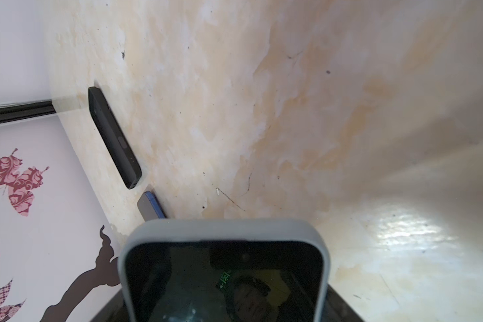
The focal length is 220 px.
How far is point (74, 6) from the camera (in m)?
0.303
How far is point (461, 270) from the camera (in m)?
0.095
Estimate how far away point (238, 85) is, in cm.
14.7
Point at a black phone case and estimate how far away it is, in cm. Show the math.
Location: (113, 138)
Edges: (88, 89), (136, 183)
Size in pixels = sqrt((136 - 88)**2 + (183 - 89)**2) = 106 px
Physical size ~ 15.4 cm
Distance = focal length * physical size / size in pixels = 220 * 15.4 / 106 = 32.0 cm
